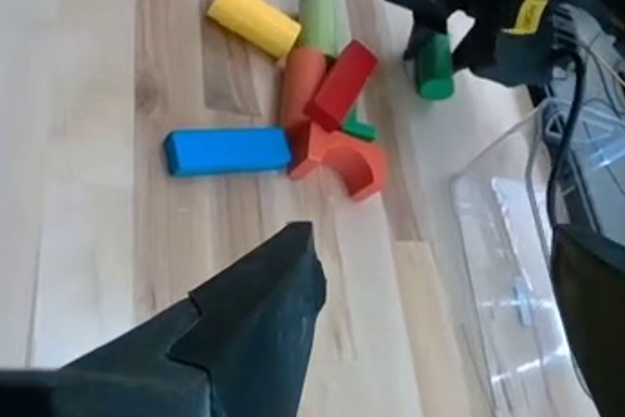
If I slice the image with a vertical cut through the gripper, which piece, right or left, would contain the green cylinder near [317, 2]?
left
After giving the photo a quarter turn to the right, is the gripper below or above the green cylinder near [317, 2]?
below
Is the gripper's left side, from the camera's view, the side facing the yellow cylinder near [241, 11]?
yes
